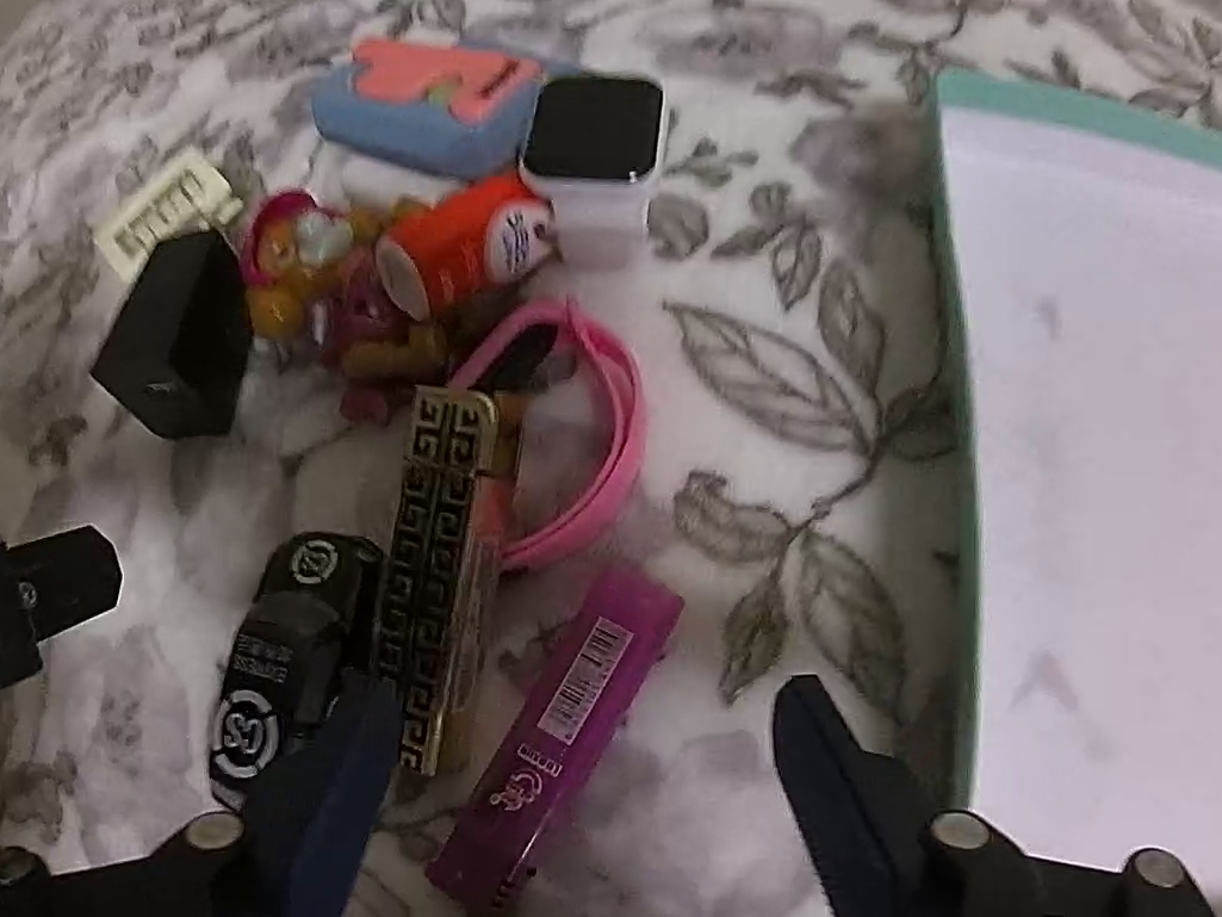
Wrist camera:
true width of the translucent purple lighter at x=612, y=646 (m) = 0.02
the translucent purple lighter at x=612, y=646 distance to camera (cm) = 15
